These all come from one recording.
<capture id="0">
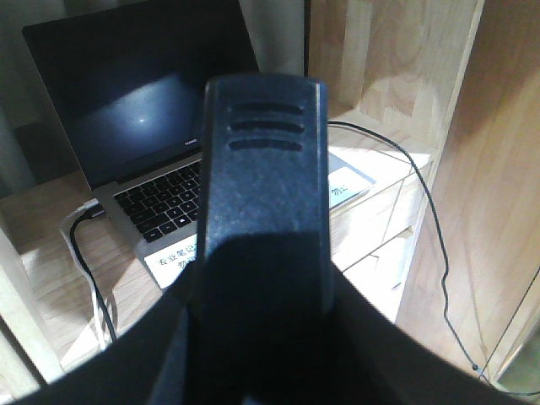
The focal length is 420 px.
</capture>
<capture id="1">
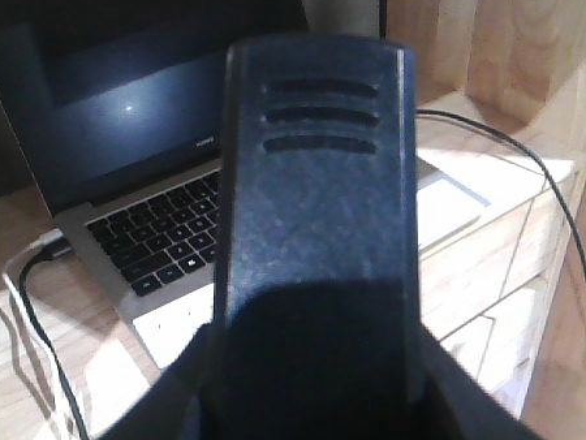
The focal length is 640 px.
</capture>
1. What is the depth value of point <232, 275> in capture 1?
9.4 cm
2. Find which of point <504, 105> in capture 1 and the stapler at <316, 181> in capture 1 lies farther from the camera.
point <504, 105> in capture 1
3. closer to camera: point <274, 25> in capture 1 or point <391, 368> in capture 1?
point <391, 368> in capture 1
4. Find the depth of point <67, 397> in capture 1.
42.0 cm
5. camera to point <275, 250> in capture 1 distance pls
9.5 cm
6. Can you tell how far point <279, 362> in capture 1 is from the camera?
9.0 cm
